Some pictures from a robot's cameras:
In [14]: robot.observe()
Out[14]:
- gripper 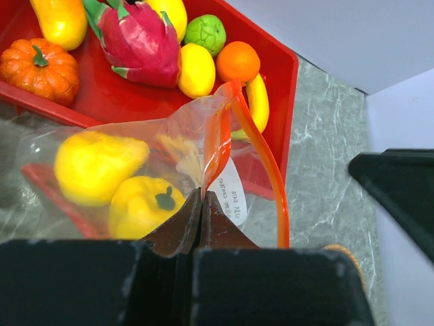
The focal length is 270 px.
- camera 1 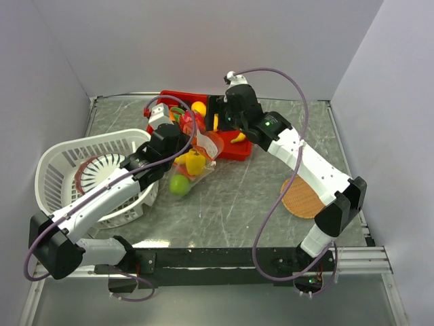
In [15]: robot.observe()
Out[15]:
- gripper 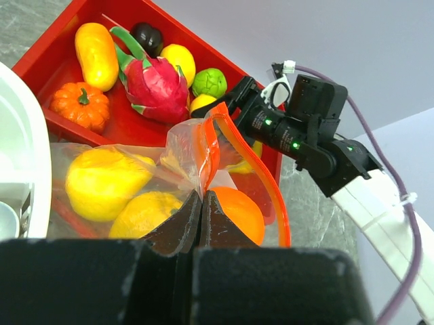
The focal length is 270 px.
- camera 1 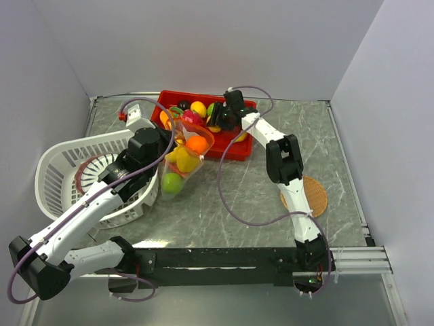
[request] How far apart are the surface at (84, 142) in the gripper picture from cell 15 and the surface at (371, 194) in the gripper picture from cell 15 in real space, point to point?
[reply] 0.361 m
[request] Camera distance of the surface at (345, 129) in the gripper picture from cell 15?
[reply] 0.842 m
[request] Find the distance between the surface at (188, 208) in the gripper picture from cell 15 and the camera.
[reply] 0.112 m
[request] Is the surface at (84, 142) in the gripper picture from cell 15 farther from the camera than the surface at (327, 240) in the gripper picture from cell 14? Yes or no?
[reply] no
